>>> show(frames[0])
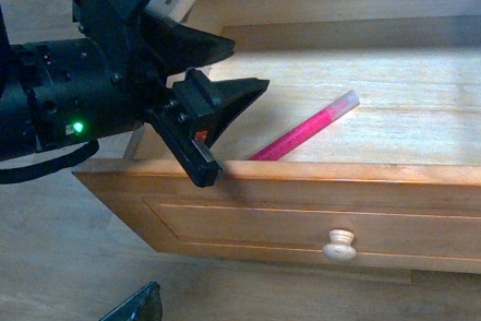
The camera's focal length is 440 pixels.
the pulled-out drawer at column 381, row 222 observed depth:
30.0 centimeters.
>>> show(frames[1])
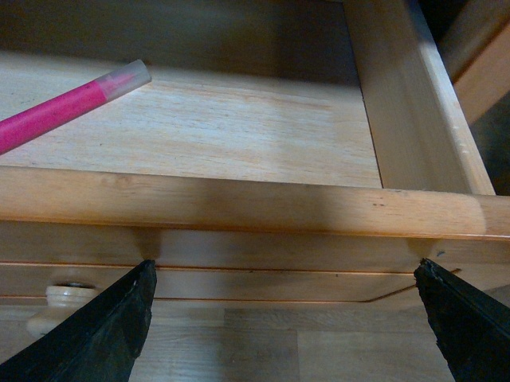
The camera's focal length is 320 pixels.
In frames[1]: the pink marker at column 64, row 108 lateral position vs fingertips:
Left: 12.9 centimeters.
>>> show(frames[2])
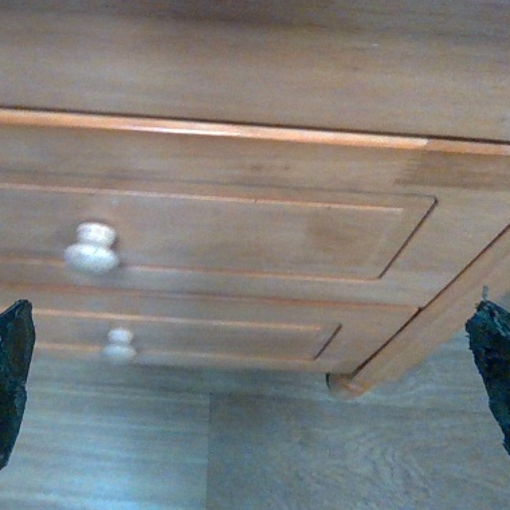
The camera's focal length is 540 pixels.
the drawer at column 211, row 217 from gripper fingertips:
13.4 centimeters.
